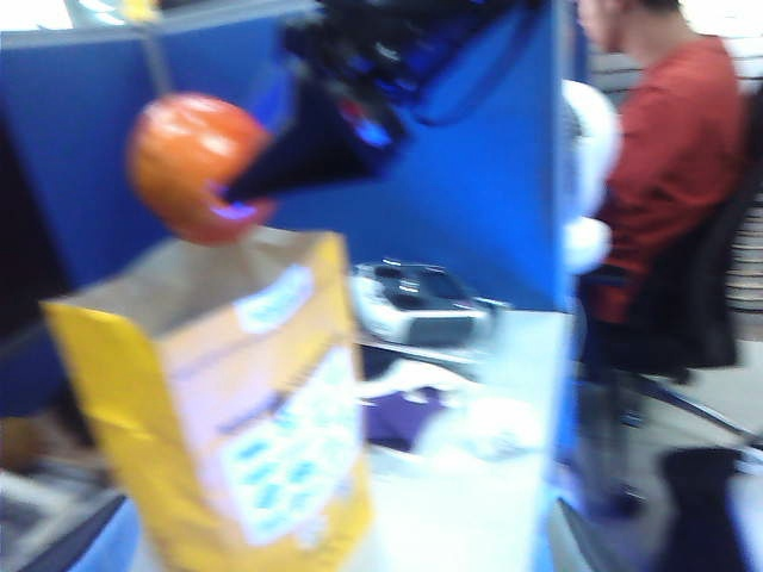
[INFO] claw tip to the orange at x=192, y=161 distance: 220 mm
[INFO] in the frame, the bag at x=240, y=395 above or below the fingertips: above
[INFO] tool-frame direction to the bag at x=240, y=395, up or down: down
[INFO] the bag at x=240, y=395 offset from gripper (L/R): 78 mm to the left
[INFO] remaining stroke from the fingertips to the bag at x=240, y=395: 172 mm
